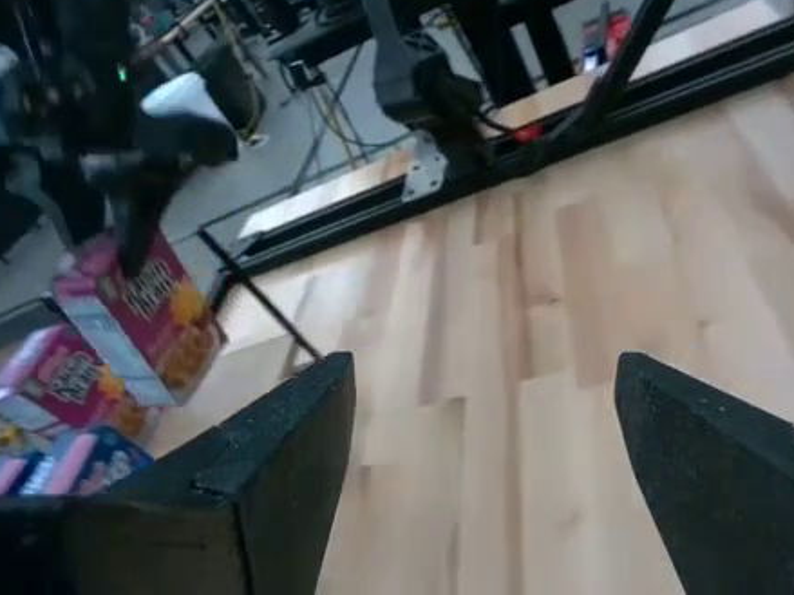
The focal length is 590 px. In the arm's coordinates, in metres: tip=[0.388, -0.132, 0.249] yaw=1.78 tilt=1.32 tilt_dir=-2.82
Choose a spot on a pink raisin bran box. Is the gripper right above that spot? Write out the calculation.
Pink raisin bran box: pixel (141, 315)
Going straight down, the gripper lands: below the picture
Gap right in the picture ≈ -0.268 m
Gap up in the picture ≈ 0.232 m
Picture right, in the arm's axes = (cos(yaw), sin(yaw)) = (cos(1.78), sin(1.78)) = (-0.208, 0.978)
Picture up, in the arm's axes = (-sin(yaw), cos(yaw)) = (-0.978, -0.208)
Move = gap right × picture right + gap up × picture up = -0.268 × (-0.208, 0.978) + 0.232 × (-0.978, -0.208) = (-0.171, -0.310) m
Goal = tip + move = (0.388, -0.132) + (-0.171, -0.310) = (0.217, -0.442) m
Length of the move = √((-0.171)² + (-0.310)²) = 0.354 m
Lined up (within 0.02 m)? 0.354 ≥ 0.02, so no
